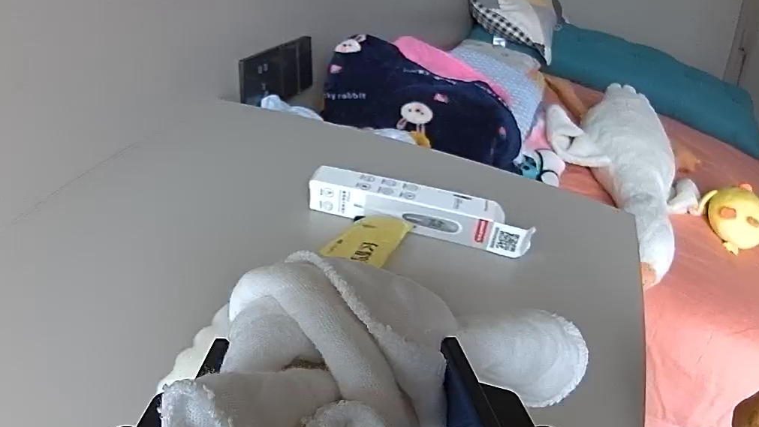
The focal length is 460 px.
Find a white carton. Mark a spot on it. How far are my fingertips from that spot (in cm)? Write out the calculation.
Where the fingertips would meet: pixel (336, 369), depth: about 13.1 cm
White carton: pixel (446, 215), depth: about 32.7 cm
Forward = object depth - fingertip depth = 32.7 - 13.1 = 19.6 cm
Right of the fingertips: about 7.8 cm
Down from the fingertips: about -5.9 cm
Straight-line distance = sqrt(forward^2 + right^2 + down^2) = sqrt(19.6^2 + 7.8^2 + (-5.9)^2) = 21.9 cm
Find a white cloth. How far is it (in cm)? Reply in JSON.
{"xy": [320, 418], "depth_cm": 8.3}
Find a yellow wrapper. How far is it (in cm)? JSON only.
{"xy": [371, 239], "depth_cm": 29.1}
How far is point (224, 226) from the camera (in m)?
0.344
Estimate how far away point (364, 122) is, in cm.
64.7
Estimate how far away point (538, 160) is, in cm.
87.8
